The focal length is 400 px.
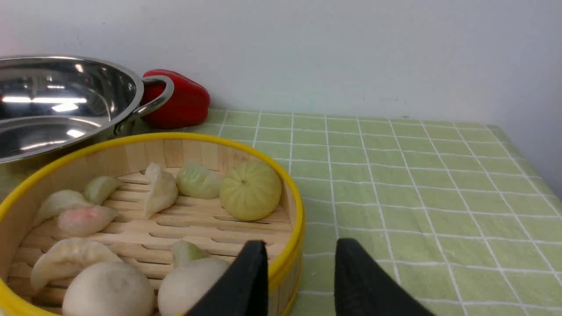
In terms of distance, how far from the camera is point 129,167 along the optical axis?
0.397 metres

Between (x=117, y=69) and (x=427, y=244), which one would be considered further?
(x=117, y=69)

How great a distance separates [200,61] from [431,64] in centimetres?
32.0

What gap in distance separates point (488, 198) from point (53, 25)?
1.917ft

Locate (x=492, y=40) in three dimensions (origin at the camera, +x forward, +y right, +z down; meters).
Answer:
(0.531, 0.269, -0.165)

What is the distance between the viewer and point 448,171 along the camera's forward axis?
0.479m

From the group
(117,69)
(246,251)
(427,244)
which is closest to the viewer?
(246,251)

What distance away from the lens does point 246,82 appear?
1.881 ft

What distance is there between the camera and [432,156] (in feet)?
1.669

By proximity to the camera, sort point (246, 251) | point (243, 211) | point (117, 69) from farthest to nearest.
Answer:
point (117, 69) → point (243, 211) → point (246, 251)

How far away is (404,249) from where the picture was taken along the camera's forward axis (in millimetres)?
361

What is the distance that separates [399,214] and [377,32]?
0.846 feet

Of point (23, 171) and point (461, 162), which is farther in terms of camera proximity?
point (461, 162)

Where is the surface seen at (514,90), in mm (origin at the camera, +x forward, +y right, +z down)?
(569, 320, -106)

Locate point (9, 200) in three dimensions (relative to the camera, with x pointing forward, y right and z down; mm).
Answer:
(290, -203, 26)

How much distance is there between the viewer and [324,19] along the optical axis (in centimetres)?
52.1

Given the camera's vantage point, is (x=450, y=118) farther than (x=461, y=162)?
Yes

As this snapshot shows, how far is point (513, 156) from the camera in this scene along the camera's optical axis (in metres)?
0.520

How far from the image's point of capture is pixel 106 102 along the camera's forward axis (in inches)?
20.33

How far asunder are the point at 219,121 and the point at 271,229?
10.23 inches

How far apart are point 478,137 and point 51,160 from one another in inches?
20.41

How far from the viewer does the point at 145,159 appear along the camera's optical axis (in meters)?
0.401

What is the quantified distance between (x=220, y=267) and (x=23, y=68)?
434mm
